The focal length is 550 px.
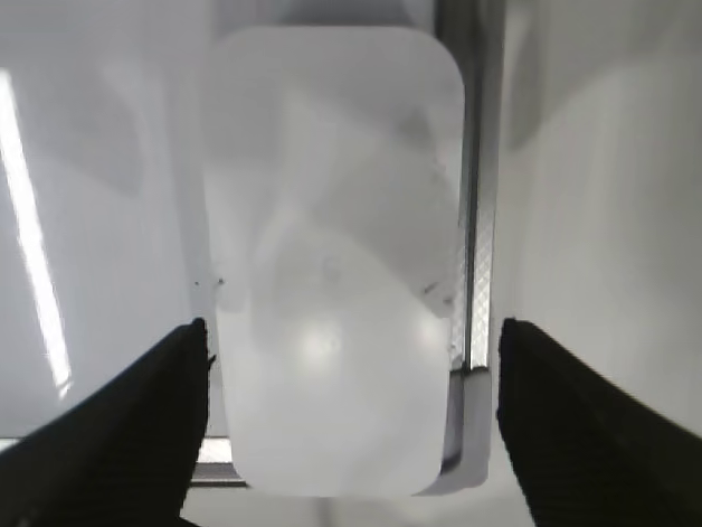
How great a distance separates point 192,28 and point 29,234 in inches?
3.23

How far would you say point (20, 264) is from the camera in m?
0.18

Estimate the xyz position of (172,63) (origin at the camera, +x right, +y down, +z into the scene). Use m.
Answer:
(-0.049, -0.055, 0.151)

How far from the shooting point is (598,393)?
0.09 m

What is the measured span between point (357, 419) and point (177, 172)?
0.09 meters

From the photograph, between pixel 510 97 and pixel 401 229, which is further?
pixel 510 97

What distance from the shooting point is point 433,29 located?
0.15 meters

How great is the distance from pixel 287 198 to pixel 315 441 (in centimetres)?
7.2

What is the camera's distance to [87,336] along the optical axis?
18.5cm

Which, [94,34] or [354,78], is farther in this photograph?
[94,34]

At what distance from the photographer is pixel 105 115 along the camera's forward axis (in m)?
0.16

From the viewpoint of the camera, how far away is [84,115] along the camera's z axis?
0.516ft

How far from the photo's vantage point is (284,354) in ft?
0.48

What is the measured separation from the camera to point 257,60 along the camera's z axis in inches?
4.97

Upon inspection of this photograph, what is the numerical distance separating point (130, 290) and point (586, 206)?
0.484ft

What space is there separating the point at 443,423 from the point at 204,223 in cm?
9.2

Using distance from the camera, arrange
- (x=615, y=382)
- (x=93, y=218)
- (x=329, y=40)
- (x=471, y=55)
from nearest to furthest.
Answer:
(x=329, y=40) < (x=471, y=55) < (x=93, y=218) < (x=615, y=382)

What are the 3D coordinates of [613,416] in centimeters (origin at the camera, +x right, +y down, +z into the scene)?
(3.8, 2.2, 8.2)

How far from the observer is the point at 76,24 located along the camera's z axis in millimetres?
148

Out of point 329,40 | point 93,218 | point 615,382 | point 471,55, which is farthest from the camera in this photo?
point 615,382

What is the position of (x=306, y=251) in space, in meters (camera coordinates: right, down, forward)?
(-0.011, -0.003, 0.136)

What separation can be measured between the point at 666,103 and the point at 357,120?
0.320 ft
